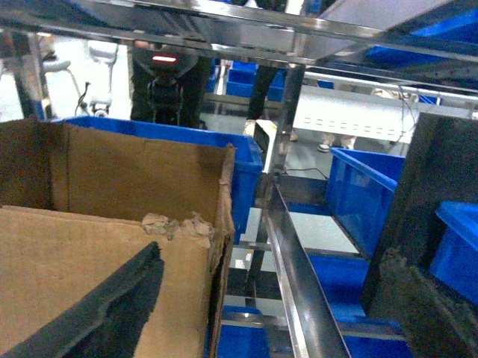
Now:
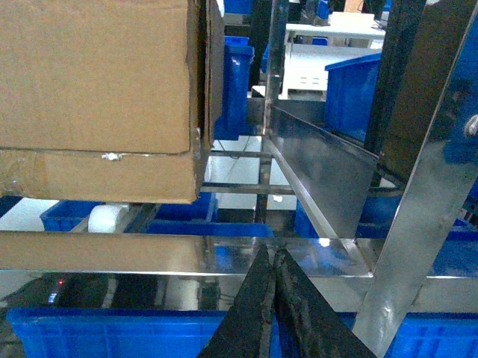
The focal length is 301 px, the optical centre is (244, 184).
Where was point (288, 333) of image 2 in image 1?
on the gripper
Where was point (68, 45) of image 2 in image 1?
hidden
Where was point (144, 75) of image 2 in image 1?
[155, 338]
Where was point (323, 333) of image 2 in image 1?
on the gripper
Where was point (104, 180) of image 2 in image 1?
out of view
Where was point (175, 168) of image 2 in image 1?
out of view
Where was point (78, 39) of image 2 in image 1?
hidden
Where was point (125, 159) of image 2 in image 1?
out of view
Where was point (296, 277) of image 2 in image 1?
on the gripper
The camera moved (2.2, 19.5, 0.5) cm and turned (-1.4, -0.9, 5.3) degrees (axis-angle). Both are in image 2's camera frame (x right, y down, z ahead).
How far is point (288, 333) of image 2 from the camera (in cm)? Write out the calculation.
Same point in image 1: it moves with the camera, so can't triangulate
Estimated depth ≈ 7.3 cm
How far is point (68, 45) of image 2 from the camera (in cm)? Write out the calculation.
Same point in image 1: hidden, so can't triangulate
Estimated depth ≈ 21.0 cm
